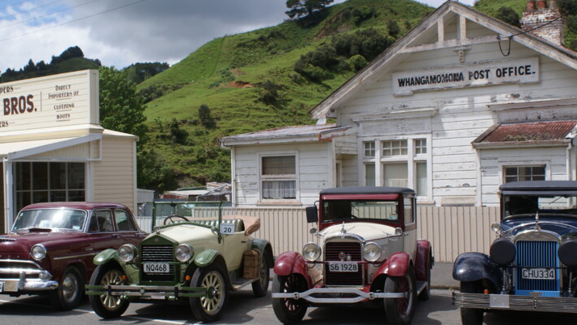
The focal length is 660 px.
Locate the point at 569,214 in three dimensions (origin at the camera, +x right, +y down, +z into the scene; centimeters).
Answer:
(391, 72, 917)

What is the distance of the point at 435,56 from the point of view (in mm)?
17293

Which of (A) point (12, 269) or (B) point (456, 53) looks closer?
(A) point (12, 269)

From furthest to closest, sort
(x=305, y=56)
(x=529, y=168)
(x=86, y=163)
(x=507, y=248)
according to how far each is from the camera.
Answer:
(x=305, y=56) → (x=86, y=163) → (x=529, y=168) → (x=507, y=248)

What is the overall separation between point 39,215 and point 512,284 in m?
7.80

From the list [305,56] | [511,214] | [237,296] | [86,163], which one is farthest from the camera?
[305,56]

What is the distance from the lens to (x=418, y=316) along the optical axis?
366 inches

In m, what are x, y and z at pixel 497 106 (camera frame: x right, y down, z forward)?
(5.16, -1.40, 16.29)

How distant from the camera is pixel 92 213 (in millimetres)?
11233

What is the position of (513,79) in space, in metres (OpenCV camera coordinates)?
(5.54, -2.05, 16.25)

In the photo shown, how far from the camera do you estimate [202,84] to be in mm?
78111

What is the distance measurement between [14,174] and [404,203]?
1478cm

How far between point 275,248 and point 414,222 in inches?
256

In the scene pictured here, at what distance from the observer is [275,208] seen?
16404 mm

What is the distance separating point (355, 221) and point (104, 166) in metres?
11.6

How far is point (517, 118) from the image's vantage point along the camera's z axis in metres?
16.2

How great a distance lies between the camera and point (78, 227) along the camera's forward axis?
11.0 m

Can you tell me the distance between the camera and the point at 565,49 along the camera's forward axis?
1547 cm

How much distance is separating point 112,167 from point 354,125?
7319 millimetres

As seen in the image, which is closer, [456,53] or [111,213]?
[111,213]

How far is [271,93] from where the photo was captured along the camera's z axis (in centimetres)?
6208

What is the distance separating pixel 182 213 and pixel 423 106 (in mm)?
8826

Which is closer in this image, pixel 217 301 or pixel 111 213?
pixel 217 301
